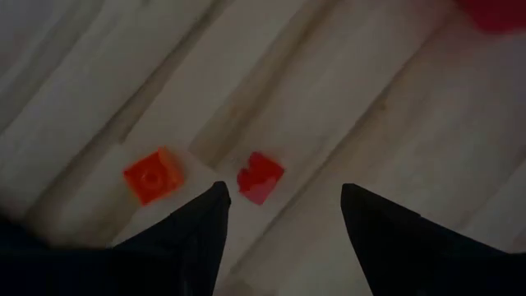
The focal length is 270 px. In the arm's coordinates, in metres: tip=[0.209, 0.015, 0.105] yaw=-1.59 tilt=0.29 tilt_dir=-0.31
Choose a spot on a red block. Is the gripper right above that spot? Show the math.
Red block: at (260, 176)
Where the gripper would land: (269, 169)
Offset right in the image ≈ -0.006 m
Offset up in the image ≈ -0.005 m
Image right, in the arm's axes = (cos(yaw), sin(yaw)) = (cos(-1.59), sin(-1.59)) = (-0.019, -1.000)
Image up, in the arm's axes = (-sin(yaw), cos(yaw)) = (1.000, -0.019)
Move = offset right * image right + offset up * image up = -0.006 * (-0.019, -1.000) + (-0.005) * (1.000, -0.019) = (-0.005, 0.006) m
Goal = tip + move = (0.209, 0.015) + (-0.005, 0.006) = (0.204, 0.021) m
Distance to move = sqrt((-0.005)^2 + 0.006^2) = 0.008 m
Lined up (within 0.02 m)? 0.008 < 0.02, so yes
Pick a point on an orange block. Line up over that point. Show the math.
Orange block: at (154, 174)
Where the gripper would land: (269, 169)
Offset right in the image ≈ -0.082 m
Offset up in the image ≈ -0.005 m
Image right, in the arm's axes = (cos(yaw), sin(yaw)) = (cos(-1.59), sin(-1.59)) = (-0.019, -1.000)
Image up, in the arm's axes = (-sin(yaw), cos(yaw)) = (1.000, -0.019)
Move = offset right * image right + offset up * image up = -0.082 * (-0.019, -1.000) + (-0.005) * (1.000, -0.019) = (-0.003, 0.082) m
Goal = tip + move = (0.209, 0.015) + (-0.003, 0.082) = (0.206, 0.097) m
Distance to move = sqrt((-0.003)^2 + 0.082^2) = 0.082 m
Already lined up (within 0.02 m)? 0.082 >= 0.02, so no
